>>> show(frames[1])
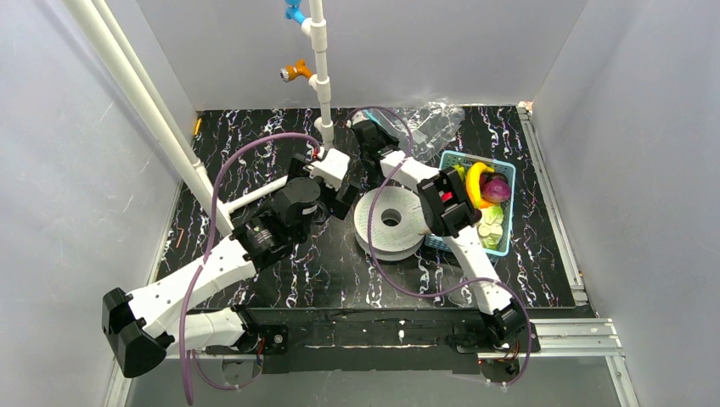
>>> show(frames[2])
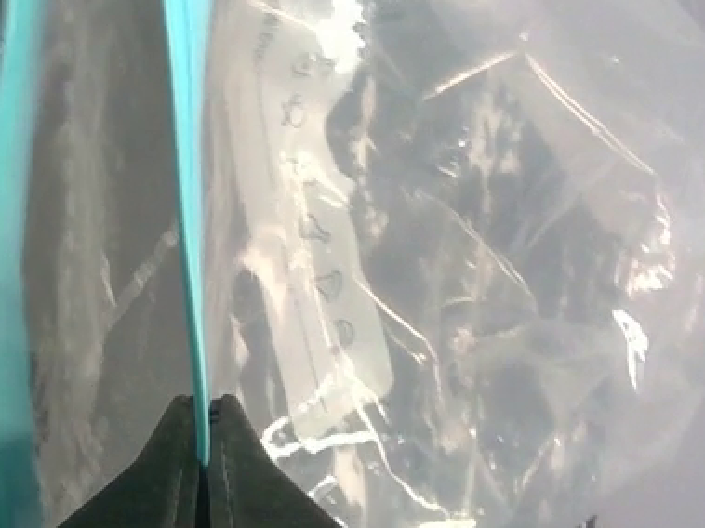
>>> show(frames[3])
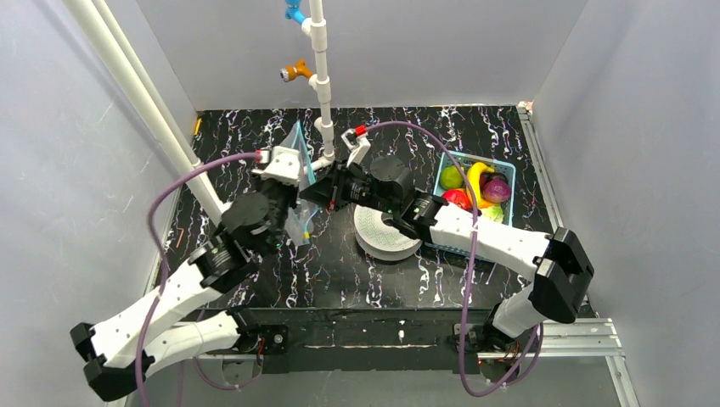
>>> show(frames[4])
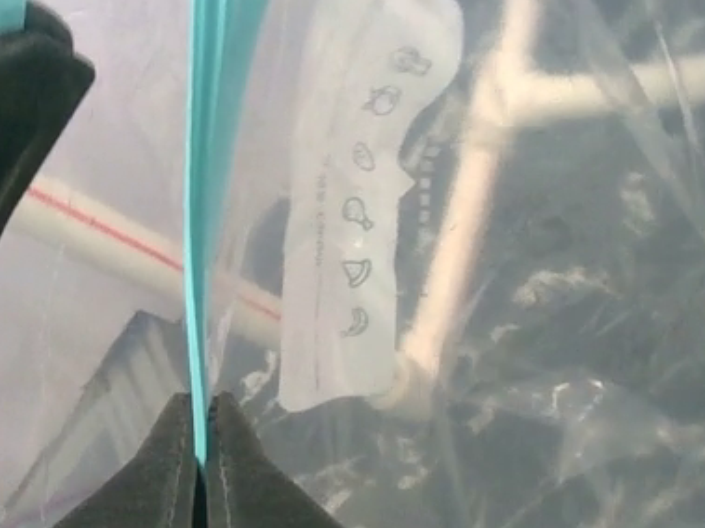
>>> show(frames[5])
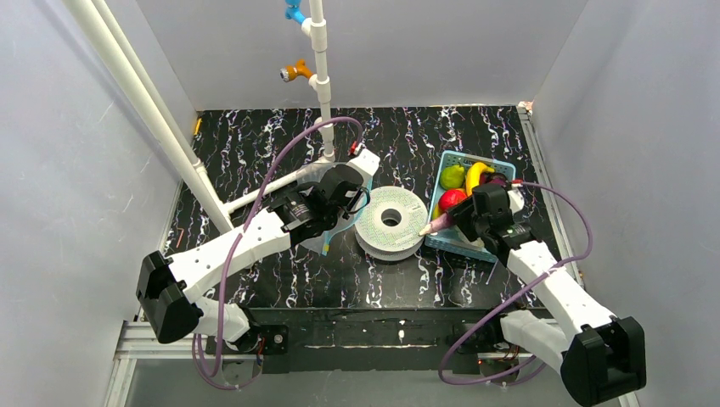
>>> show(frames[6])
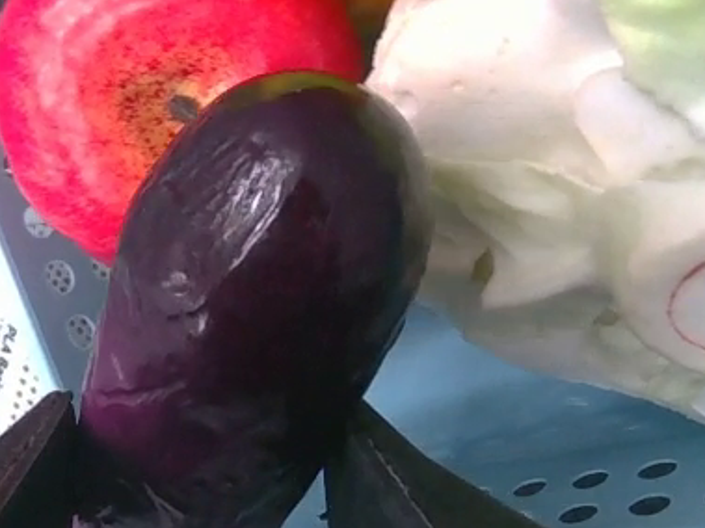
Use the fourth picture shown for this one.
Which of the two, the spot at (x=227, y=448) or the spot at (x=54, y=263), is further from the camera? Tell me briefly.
The spot at (x=54, y=263) is deeper.
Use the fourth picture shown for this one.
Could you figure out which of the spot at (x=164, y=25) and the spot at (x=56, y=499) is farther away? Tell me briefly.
My answer is the spot at (x=56, y=499).
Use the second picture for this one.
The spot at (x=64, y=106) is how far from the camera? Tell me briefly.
Looks like 14.5 centimetres.
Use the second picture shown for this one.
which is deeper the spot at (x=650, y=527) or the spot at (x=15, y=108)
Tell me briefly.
The more distant is the spot at (x=650, y=527).
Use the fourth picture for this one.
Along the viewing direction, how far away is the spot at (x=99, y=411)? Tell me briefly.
The depth is 70.0 centimetres.
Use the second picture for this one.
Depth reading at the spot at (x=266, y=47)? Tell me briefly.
18.5 centimetres, roughly.
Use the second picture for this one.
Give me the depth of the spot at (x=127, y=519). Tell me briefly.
8.2 centimetres or so.
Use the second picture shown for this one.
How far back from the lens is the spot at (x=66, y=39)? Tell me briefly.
That's 14.5 centimetres.
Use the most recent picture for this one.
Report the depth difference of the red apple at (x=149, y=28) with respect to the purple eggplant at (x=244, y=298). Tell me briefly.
The red apple at (x=149, y=28) is 4.0 centimetres farther back.
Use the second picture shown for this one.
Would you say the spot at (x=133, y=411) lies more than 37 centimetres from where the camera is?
No.
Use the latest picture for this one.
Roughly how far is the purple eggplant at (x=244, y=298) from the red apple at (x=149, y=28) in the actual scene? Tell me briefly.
roughly 6.4 centimetres
